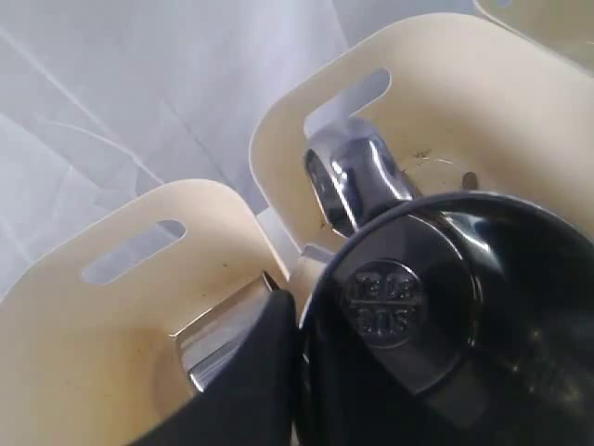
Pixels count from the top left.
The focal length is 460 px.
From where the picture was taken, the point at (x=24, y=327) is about 29 cm away.
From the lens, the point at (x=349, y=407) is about 7 cm away.
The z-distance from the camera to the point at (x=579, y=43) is 41 cm.
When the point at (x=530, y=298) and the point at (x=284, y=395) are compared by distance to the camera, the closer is the point at (x=284, y=395).
